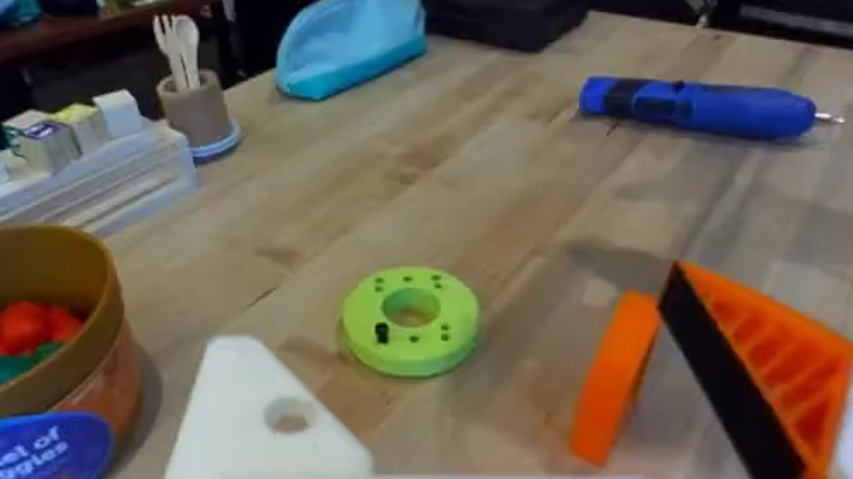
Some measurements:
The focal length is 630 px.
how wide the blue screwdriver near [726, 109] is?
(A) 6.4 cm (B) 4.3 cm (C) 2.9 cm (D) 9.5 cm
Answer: (B)
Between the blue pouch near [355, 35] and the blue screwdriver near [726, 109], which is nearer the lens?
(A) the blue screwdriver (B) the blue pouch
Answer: (A)
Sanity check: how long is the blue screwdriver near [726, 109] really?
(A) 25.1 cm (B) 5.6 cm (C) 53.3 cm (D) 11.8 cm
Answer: (A)
